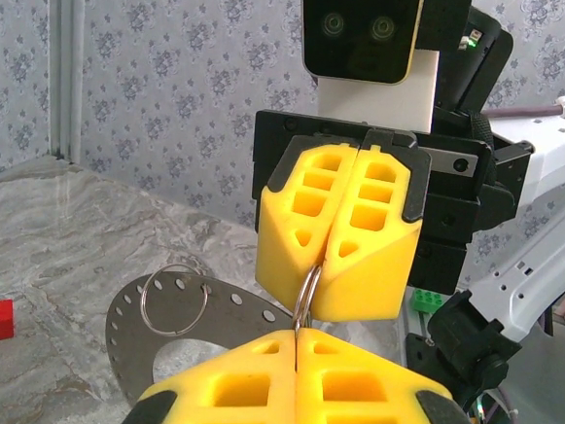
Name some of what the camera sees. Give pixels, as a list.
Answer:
- keyring (306, 295)
- grey perforated disc (229, 305)

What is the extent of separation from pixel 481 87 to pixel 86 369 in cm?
44.0

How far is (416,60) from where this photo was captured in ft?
0.48

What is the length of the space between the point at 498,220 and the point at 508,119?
0.10 meters

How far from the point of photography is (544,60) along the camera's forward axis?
583 mm

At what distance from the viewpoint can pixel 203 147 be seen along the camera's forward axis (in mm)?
766

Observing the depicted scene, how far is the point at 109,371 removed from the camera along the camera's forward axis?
1.328 ft

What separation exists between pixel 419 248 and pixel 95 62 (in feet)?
2.54

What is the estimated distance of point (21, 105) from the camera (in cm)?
69.3

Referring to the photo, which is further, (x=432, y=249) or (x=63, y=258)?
(x=63, y=258)

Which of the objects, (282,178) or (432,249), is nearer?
(282,178)

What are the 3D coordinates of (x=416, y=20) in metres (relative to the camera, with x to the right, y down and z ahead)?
(0.048, -0.068, 0.134)

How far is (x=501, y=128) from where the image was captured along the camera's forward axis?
0.954 ft

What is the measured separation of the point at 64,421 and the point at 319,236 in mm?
371

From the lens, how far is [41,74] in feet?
2.33

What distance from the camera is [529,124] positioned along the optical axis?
11.53 inches

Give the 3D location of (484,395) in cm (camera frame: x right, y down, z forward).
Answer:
(27.6, 25.1, 51.3)

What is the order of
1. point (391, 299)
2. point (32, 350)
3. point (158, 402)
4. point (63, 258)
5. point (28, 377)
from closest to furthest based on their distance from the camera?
point (158, 402), point (391, 299), point (28, 377), point (32, 350), point (63, 258)
